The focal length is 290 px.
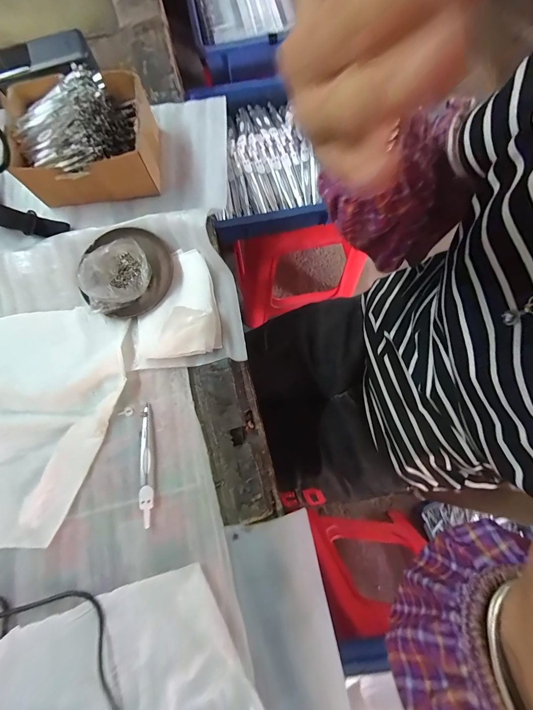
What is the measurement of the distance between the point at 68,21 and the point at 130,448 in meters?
0.70

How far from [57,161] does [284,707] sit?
2.047 ft

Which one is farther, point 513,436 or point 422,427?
point 422,427

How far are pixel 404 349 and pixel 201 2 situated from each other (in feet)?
2.78

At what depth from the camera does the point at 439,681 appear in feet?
0.45

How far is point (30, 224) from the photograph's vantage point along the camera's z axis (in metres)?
0.38

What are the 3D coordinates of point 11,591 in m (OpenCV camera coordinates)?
(-0.266, 0.247, 0.305)

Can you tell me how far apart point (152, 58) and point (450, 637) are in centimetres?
70.5

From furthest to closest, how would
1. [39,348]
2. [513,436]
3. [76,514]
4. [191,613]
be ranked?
[39,348] → [76,514] → [191,613] → [513,436]

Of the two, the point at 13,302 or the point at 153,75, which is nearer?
the point at 13,302

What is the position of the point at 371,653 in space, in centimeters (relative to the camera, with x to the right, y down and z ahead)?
(13.8, 39.4, 38.5)

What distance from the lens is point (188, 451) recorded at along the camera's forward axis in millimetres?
339

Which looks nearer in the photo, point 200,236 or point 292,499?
point 200,236

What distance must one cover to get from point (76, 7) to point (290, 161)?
41.4 cm

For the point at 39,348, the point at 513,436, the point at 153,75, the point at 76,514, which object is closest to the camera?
the point at 513,436

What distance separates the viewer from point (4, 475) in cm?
32.9

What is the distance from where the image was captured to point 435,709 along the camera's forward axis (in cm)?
12.7

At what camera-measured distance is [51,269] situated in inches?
14.30

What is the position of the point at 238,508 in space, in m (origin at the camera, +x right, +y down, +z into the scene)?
(-0.030, 0.164, 0.312)

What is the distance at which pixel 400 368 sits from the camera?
366 millimetres

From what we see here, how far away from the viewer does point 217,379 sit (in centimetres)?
34.1

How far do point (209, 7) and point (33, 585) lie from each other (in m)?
1.04

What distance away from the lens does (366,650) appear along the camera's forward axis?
0.39 meters
